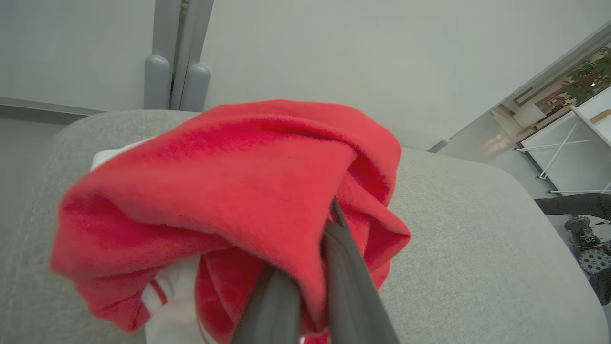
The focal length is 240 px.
From point (245, 29) to the seat located at (478, 229) it is 0.507 m.
Of the seat located at (478, 229) and point (239, 22), the one in front from the camera's view is the seat located at (478, 229).
Straight-line distance, point (547, 36) to point (79, 163): 0.986 m.
Point (239, 22) and point (479, 225) sit about 0.517 m from each other.
Comparing point (500, 288) and point (79, 163), the smaller distance from the camera belongs to point (79, 163).
Between point (547, 36) and point (245, 29), the one that lies farther from the camera is point (547, 36).
The nearer to the camera, of point (479, 225) and point (414, 218), is point (414, 218).
Point (500, 288) and point (414, 218) are 0.147 m apart.
